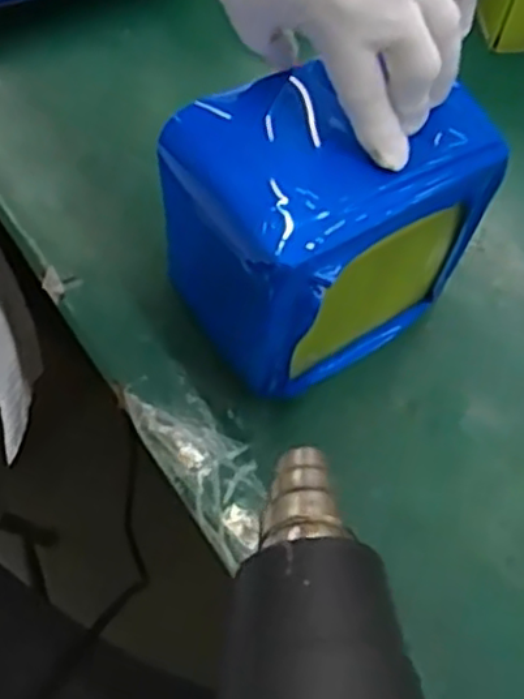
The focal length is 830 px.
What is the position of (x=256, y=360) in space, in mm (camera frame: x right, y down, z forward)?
(-3, 4, 475)

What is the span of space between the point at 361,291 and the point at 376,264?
0.019m

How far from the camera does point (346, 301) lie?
47.9 cm

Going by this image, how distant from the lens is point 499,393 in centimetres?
49.8

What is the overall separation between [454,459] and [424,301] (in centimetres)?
9.3

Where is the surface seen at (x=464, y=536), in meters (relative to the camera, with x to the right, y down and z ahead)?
(0.111, 0.100, 0.468)

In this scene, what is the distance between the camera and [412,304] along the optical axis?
49.8cm

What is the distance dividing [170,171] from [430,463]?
0.221m

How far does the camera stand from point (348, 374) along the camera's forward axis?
0.499 meters

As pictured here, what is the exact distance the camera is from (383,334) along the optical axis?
0.502 meters

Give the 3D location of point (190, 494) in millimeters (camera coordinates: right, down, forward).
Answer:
(-38, 76, 462)

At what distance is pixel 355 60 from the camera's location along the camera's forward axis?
346mm

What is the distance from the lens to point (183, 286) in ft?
1.674

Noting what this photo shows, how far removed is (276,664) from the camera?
27.3 centimetres

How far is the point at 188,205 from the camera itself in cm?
44.2

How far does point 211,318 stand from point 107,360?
66 mm
